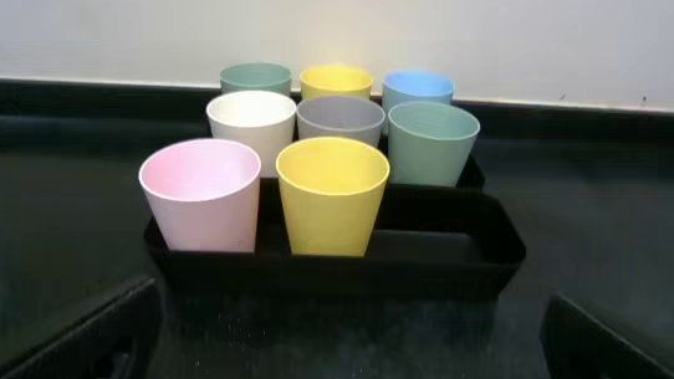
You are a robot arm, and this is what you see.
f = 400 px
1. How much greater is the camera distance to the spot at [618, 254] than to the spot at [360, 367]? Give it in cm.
11.0 cm
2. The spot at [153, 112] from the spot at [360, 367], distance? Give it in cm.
41.6 cm
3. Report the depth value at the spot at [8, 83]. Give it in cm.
49.1 cm
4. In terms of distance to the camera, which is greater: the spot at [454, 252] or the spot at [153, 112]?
the spot at [153, 112]
